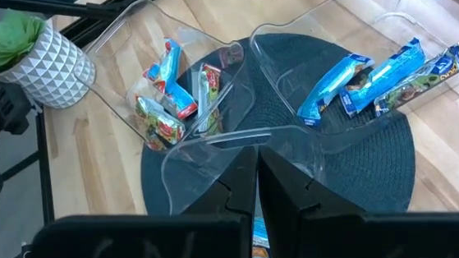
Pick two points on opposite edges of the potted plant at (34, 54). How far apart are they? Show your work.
Real size ≈ 11.5 cm
Edges: (22, 86), (47, 24)
Size in the image = √((47 − 22)² + (86 − 24)²) = 67 px
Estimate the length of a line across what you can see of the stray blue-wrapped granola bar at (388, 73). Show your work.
Real size ≈ 12.5 cm
Edges: (343, 105), (422, 50)
Size in the image = √((422 − 343)² + (105 − 50)²) = 96 px
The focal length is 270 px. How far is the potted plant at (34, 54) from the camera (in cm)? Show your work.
Distance = focal length × real size / size in the image = 270 × 11.5 / 67 = 46.3 cm
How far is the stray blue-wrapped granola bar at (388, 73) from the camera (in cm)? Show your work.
Distance = focal length × real size / size in the image = 270 × 12.5 / 96 = 35.2 cm
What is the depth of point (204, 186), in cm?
37.5
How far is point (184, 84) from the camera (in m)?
0.46
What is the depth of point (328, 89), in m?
0.35
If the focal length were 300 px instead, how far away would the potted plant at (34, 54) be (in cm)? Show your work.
Distance = focal length × real size / size in the image = 300 × 11.5 / 67 = 51.5 cm
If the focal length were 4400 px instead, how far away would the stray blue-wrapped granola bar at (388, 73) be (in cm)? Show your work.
Distance = focal length × real size / size in the image = 4400 × 12.5 / 96 = 572.9 cm
